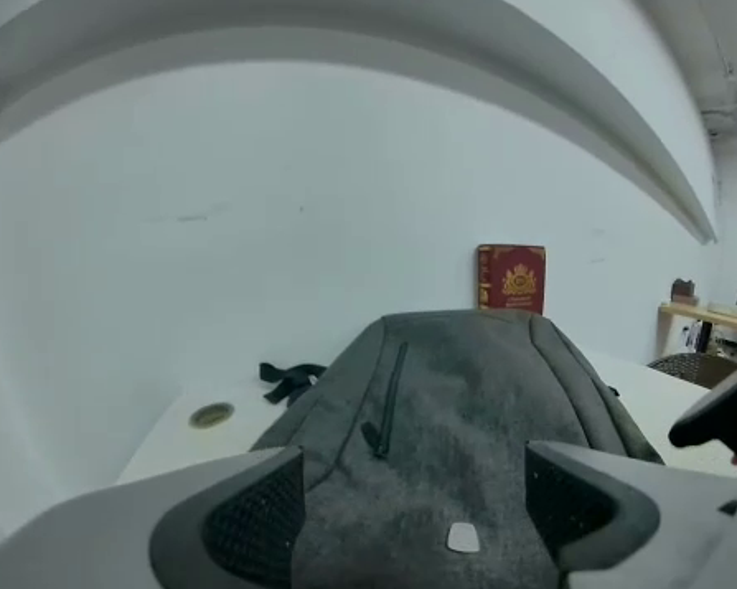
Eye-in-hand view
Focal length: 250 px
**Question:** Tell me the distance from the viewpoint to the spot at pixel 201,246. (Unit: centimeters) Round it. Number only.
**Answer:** 38

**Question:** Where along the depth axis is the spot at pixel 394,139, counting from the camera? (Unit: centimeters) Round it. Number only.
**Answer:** 44

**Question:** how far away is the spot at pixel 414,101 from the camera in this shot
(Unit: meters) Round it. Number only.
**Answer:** 0.44

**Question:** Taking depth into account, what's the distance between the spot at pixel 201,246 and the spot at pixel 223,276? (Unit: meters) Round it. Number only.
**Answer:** 0.06

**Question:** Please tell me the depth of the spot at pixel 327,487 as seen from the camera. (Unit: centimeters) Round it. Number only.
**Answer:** 15

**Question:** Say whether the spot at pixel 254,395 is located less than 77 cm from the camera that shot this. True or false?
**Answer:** True.

